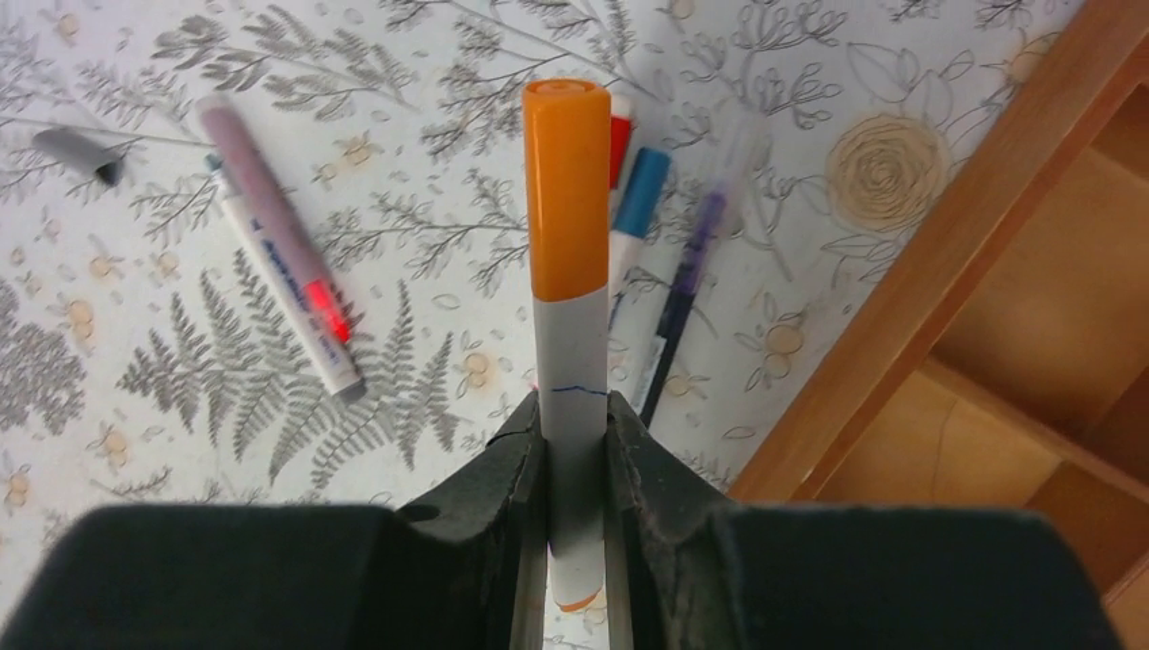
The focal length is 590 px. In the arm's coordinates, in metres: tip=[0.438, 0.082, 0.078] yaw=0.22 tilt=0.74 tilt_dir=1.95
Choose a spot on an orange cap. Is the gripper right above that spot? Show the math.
Orange cap: at (567, 190)
Where the gripper would land: (608, 350)
Offset right in the image ≈ 0.009 m (measured parallel to the ground, though from here the point appears left of the landing spot)
Offset up in the image ≈ 0.048 m
Image right, in the arm's axes = (cos(yaw), sin(yaw)) = (cos(0.22), sin(0.22)) = (0.976, 0.218)
Image up, in the arm's axes = (-sin(yaw), cos(yaw)) = (-0.218, 0.976)
Move = offset right × image right + offset up × image up = 0.009 × (0.976, 0.218) + 0.048 × (-0.218, 0.976) = (-0.002, 0.049) m
Goal = tip + move = (0.438, 0.082) + (-0.002, 0.049) = (0.436, 0.131) m
Length of the move = √((-0.002)² + 0.049²) = 0.049 m
Lined up (within 0.02 m)? 0.049 ≥ 0.02, so no
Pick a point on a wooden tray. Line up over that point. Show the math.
Wooden tray: at (949, 230)
Where the gripper would land: (608, 350)
Offset right in the image ≈ 0.107 m
Offset up in the image ≈ 0.044 m
Image right, in the arm's axes = (cos(yaw), sin(yaw)) = (cos(0.22), sin(0.22)) = (0.976, 0.218)
Image up, in the arm's axes = (-sin(yaw), cos(yaw)) = (-0.218, 0.976)
Move = offset right × image right + offset up × image up = 0.107 × (0.976, 0.218) + 0.044 × (-0.218, 0.976) = (0.095, 0.066) m
Goal = tip + move = (0.438, 0.082) + (0.095, 0.066) = (0.533, 0.148) m
Length of the move = √(0.095² + 0.066²) = 0.116 m
Already lined up (within 0.02 m)? 0.116 ≥ 0.02, so no
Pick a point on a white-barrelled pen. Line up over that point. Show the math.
White-barrelled pen: at (569, 345)
Where the gripper would land: (608, 350)
Offset right in the image ≈ 0.007 m (measured parallel to the ground, though from here the point appears left of the landing spot)
Offset up in the image ≈ 0.024 m
Image right, in the arm's axes = (cos(yaw), sin(yaw)) = (cos(0.22), sin(0.22)) = (0.976, 0.218)
Image up, in the arm's axes = (-sin(yaw), cos(yaw)) = (-0.218, 0.976)
Move = offset right × image right + offset up × image up = 0.007 × (0.976, 0.218) + 0.024 × (-0.218, 0.976) = (0.002, 0.025) m
Goal = tip + move = (0.438, 0.082) + (0.002, 0.025) = (0.440, 0.107) m
Length of the move = √(0.002² + 0.025²) = 0.025 m
Already lined up (within 0.02 m)? 0.025 ≥ 0.02, so no
